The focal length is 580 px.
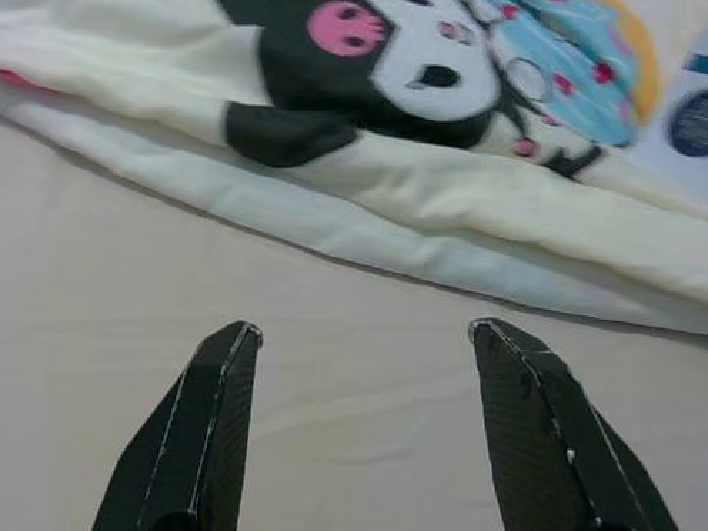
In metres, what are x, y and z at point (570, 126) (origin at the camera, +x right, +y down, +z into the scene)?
(0.110, -0.071, 0.303)

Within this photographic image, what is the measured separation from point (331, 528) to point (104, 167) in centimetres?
22.4

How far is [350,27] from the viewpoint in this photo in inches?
12.44

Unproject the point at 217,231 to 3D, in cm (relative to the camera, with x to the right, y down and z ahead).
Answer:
(-6.9, -1.7, 29.2)

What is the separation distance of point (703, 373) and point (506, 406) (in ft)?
0.653

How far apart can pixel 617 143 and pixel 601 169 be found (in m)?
0.023

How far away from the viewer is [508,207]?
10.75 inches

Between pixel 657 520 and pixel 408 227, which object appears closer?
pixel 657 520

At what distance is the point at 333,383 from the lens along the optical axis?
24.7 cm

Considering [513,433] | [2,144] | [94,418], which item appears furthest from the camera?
[2,144]

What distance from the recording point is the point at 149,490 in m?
0.067

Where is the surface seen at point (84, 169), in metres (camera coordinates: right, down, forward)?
(-0.148, -0.053, 0.313)

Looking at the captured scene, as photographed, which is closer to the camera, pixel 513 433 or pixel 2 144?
pixel 513 433

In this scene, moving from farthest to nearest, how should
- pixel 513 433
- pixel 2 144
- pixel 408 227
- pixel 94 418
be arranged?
pixel 2 144
pixel 408 227
pixel 94 418
pixel 513 433

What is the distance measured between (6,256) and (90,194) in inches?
2.05

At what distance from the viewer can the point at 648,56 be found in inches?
12.66

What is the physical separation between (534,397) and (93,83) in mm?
292

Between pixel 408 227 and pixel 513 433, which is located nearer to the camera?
pixel 513 433

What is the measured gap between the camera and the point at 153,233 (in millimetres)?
291

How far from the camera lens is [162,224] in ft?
0.964

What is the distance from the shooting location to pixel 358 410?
0.240 metres

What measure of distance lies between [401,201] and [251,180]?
0.076 m

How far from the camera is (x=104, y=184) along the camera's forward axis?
0.308 metres
